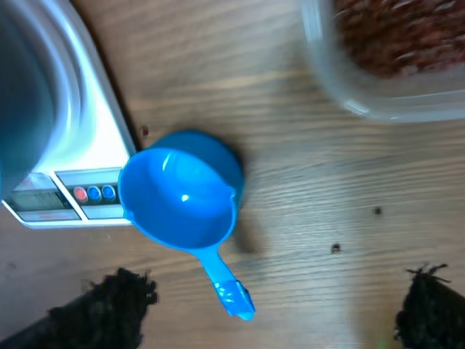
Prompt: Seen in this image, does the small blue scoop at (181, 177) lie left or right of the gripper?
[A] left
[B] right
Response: [A] left

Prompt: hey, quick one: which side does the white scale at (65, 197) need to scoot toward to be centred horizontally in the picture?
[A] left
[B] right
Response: [B] right

